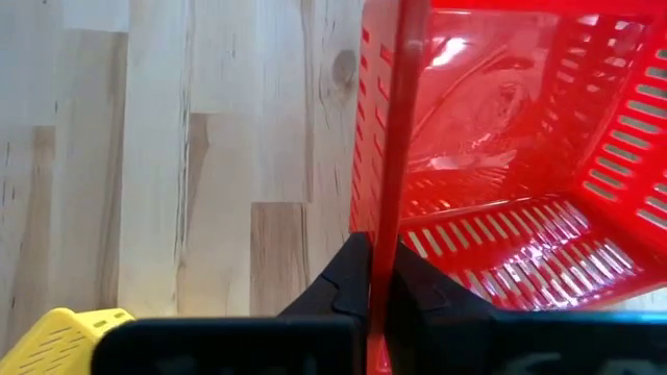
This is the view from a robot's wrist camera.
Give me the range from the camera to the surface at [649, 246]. About 21.4 centimeters
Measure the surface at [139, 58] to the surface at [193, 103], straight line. About 4.9 centimeters
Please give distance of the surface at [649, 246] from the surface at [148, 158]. About 33.8 centimeters
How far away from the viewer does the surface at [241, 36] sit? About 24.8 centimeters
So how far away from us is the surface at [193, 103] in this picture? About 24.1 centimeters
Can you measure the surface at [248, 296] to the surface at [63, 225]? About 13.4 centimeters
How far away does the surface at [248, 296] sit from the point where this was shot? About 23.9 centimeters
